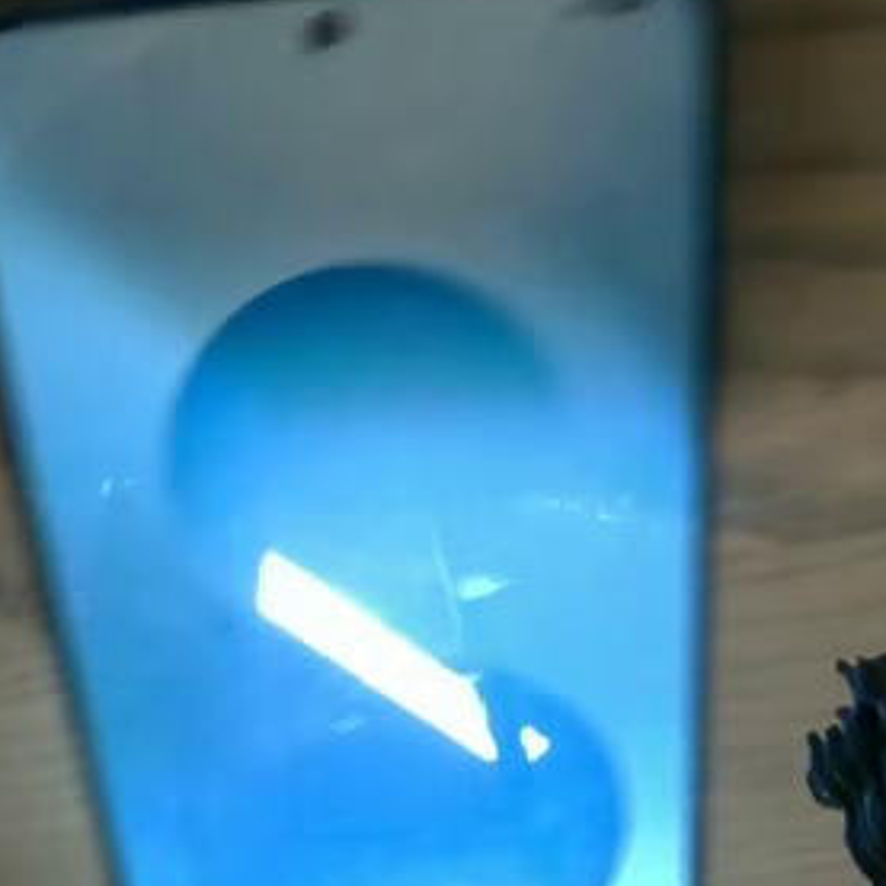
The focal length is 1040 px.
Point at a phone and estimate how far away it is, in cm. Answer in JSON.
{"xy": [334, 193], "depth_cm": 10.2}
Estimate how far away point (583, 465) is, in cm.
11.4
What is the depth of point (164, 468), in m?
0.110
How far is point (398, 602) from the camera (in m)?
0.117
